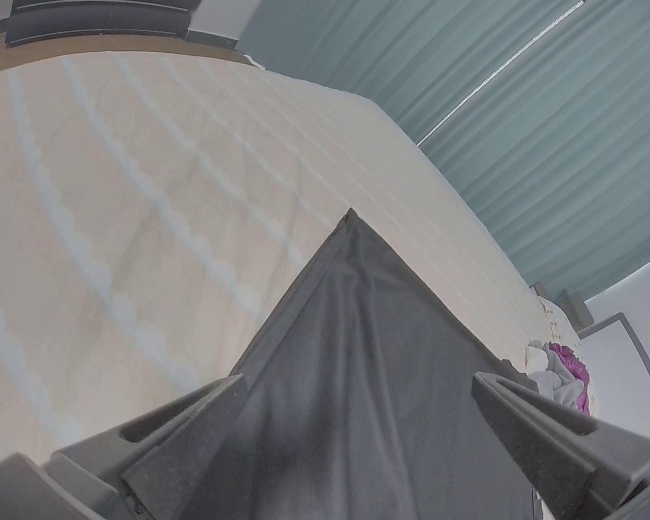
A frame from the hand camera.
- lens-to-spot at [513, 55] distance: 86 cm.
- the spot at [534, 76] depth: 85 cm.
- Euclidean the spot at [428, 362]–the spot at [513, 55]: 165 cm.
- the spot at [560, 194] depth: 106 cm.
